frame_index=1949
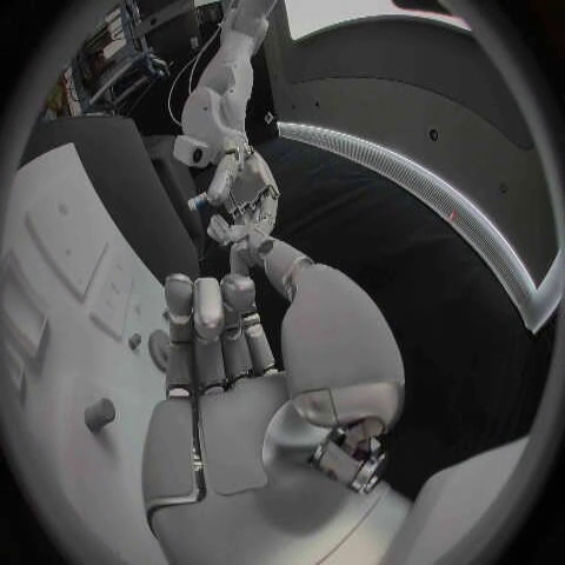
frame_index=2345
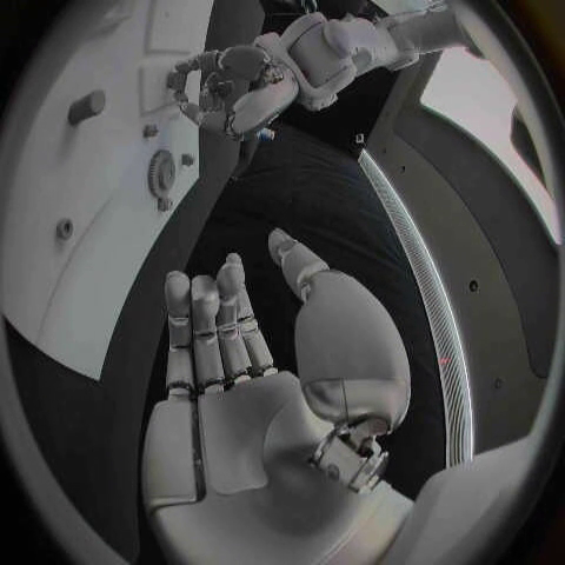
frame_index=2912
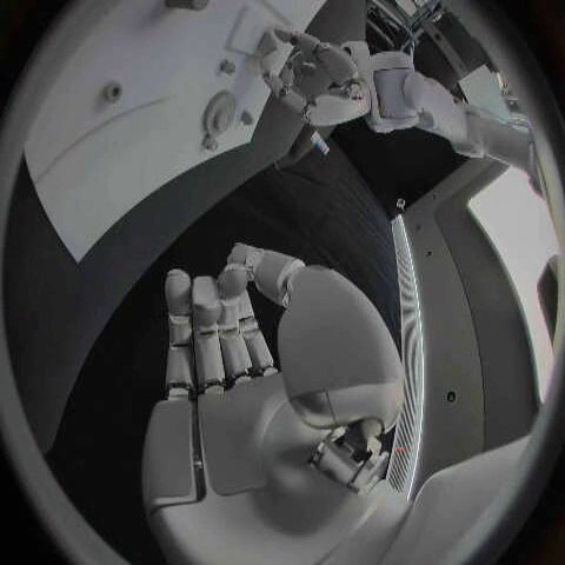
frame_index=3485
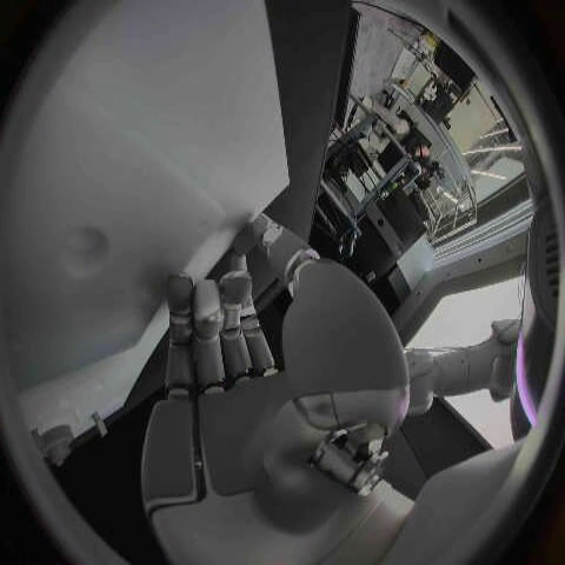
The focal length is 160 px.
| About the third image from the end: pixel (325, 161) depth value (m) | 1.815 |
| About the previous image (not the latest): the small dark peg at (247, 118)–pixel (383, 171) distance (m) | 2.989 |
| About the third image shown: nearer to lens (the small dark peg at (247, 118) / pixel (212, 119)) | pixel (212, 119) |
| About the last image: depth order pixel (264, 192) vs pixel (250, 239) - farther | pixel (250, 239) |
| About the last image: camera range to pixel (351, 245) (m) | 0.921 |
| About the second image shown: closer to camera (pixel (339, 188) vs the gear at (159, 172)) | gear at (159, 172) |
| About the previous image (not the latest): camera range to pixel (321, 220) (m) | 1.191 |
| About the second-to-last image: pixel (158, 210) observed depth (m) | 0.216 |
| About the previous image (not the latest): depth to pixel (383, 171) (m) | 2.143 |
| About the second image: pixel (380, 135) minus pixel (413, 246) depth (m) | 0.628 |
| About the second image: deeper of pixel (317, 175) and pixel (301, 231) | pixel (317, 175) |
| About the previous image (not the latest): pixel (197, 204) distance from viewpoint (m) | 0.328 |
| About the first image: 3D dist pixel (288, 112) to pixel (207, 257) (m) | 2.323 |
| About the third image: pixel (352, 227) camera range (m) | 1.429 |
